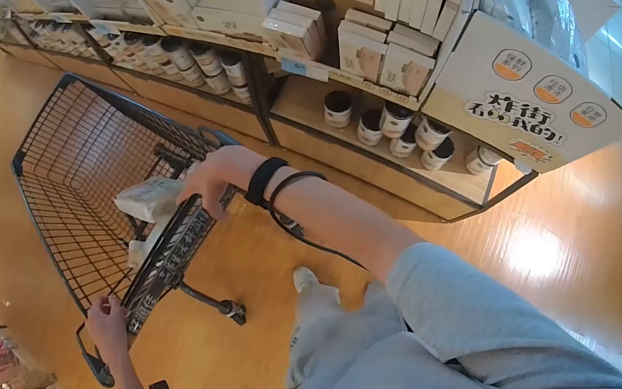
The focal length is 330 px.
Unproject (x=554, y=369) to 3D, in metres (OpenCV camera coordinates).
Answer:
(0.159, 0.107, 0.148)

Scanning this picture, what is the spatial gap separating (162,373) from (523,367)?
6.264 ft

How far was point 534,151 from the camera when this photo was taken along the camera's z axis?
0.71 m

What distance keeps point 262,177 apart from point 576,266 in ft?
6.24

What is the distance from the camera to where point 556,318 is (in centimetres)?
135.6

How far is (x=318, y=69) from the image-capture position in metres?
0.84

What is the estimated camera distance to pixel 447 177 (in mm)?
1151

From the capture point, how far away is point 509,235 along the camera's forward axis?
1469 mm

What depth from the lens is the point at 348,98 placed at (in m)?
1.07

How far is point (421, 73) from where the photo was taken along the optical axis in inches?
26.05

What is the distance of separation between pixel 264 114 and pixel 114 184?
0.67m

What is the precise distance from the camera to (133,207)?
3.080 ft

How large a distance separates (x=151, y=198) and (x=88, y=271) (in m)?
0.30

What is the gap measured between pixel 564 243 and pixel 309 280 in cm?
141.5

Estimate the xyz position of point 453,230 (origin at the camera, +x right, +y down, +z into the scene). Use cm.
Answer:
(68.4, 15.9, 148.5)

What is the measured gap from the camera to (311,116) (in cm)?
119.6

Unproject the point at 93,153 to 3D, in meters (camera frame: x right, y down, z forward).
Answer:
(-0.919, -0.196, 1.188)
